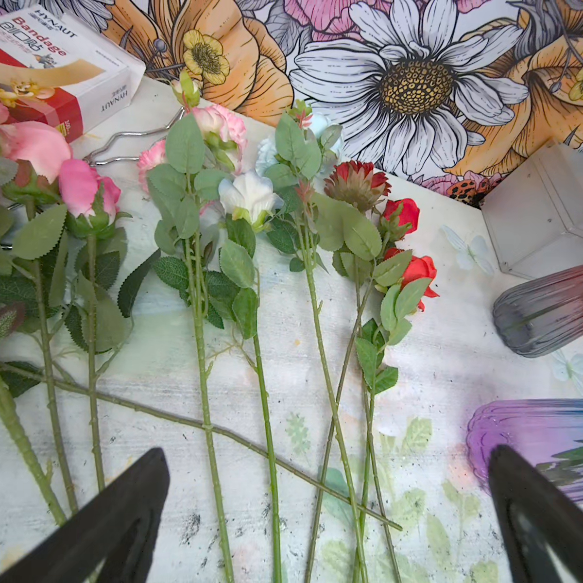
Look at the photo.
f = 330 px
In standard image pixel coordinates, would the check x(the pink ruffled bloom near [30, 140]) < x(the white bloom near [250, 199]) pass? Answer: yes
Starting at the white bloom near [250, 199] in the picture, which direction, left or right, leads horizontally to the pink ruffled bloom near [30, 140]? Answer: left
